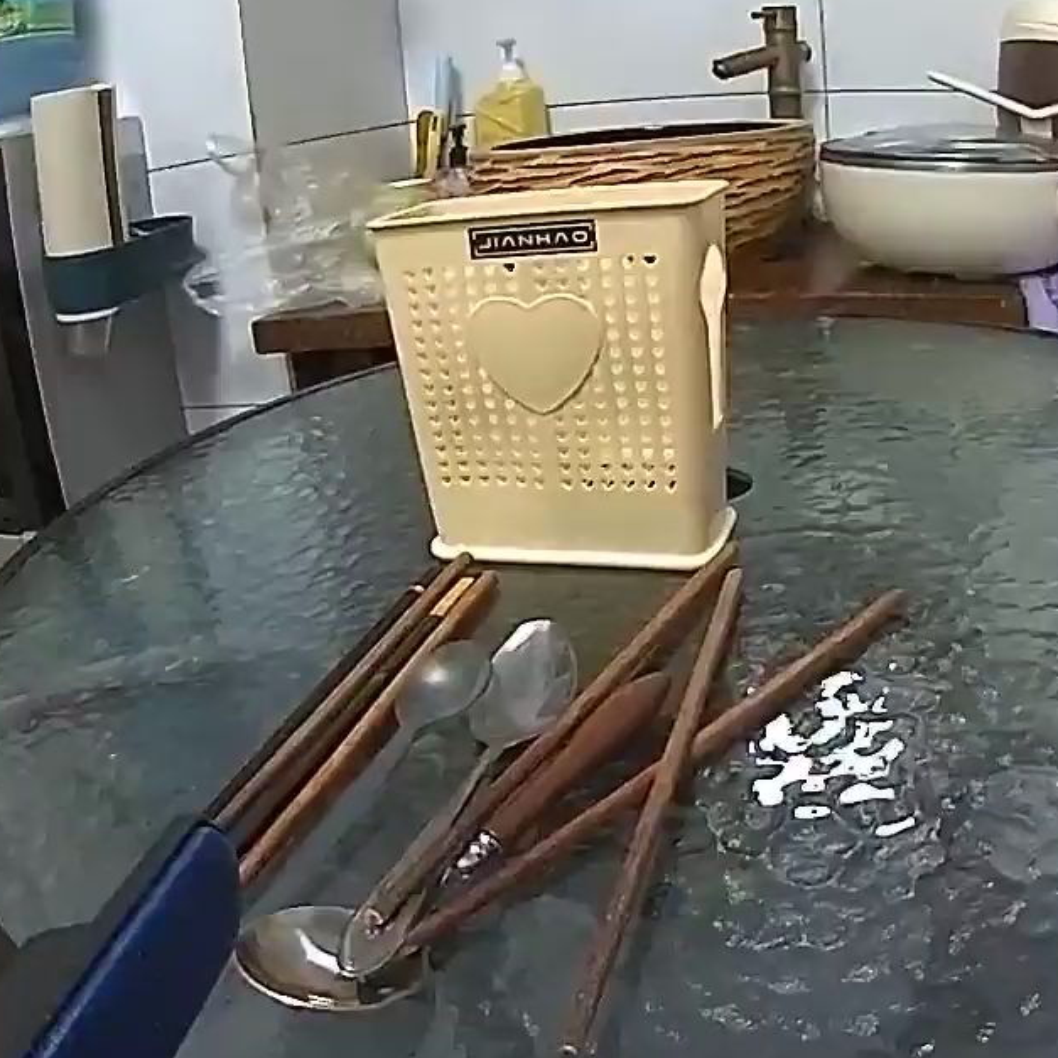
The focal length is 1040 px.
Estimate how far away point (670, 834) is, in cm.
29.1
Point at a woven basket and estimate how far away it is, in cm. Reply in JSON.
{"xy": [758, 164], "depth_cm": 99.2}
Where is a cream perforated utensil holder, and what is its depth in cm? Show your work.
Position in the image: (562, 324)
Endpoints: (404, 379), (725, 374)
Span in pixels = sqrt((725 - 404)^2 + (379 - 374)^2) = 321 px
True span ≈ 13.7 cm
Depth = focal length * true span / span in pixels = 1040 * 13.7 / 321 = 44.4 cm
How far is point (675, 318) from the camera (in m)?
0.40
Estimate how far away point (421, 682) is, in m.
0.35
